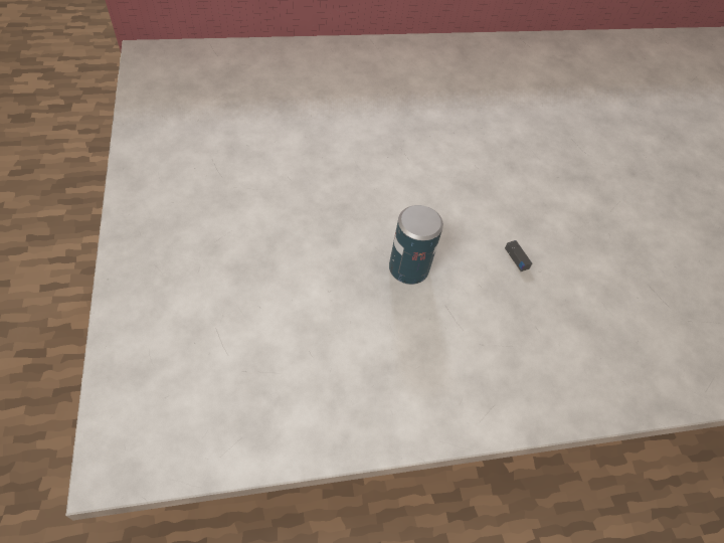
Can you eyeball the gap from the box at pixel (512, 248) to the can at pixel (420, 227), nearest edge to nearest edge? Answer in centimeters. 14.0
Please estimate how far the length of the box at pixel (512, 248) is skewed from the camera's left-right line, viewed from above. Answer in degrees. 67
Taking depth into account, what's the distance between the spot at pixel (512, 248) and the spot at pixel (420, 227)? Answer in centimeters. 20.9
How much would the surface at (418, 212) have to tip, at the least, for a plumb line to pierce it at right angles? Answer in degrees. 0
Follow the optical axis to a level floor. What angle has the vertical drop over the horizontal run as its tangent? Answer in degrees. 55
